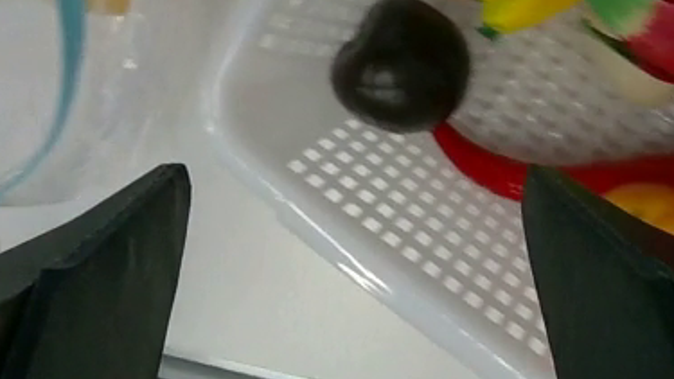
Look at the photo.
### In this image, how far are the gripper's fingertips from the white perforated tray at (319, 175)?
around 16.4 centimetres

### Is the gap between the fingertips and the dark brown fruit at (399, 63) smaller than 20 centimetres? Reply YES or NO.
YES

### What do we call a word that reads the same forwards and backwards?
It is called a palindrome.

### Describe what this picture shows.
Two dark gripper fingers hover over a white surface and a white perforated basket holding a dark rounded item, a long red item and other colorful items, with clear plastic and a blue strip at the upper left.

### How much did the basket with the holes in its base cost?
The photo gives no way to tell what it cost.

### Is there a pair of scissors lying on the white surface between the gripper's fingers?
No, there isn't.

